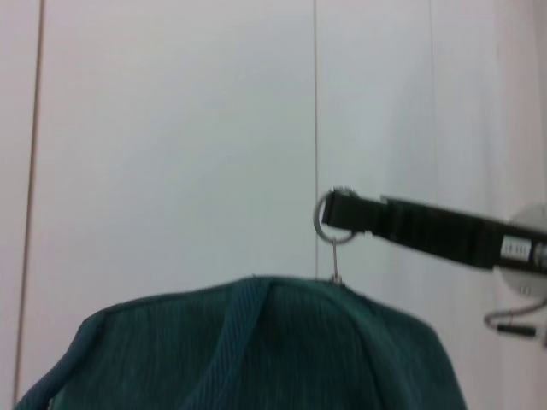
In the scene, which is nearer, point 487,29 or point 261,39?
point 261,39

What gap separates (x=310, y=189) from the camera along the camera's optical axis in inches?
27.25

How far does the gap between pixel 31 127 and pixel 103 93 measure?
0.251ft

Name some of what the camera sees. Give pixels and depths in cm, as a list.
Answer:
- white wall (170, 129): 52.5 cm

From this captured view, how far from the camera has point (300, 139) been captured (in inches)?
26.95

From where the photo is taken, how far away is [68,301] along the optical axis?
43.4cm

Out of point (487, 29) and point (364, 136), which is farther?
point (487, 29)

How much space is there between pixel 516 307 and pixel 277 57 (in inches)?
37.80

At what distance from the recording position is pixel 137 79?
0.500 m

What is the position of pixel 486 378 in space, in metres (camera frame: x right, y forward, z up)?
(0.460, 1.106, -0.361)

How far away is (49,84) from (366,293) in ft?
1.723

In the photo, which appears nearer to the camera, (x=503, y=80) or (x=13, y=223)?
(x=13, y=223)

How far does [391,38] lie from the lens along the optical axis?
0.893 m

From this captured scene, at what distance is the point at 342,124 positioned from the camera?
0.761m

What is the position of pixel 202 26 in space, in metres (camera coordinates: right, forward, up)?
(-0.070, 0.569, 0.197)

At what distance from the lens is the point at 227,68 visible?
1.944 feet

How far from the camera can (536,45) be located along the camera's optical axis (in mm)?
1598

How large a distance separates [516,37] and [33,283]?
1446 mm
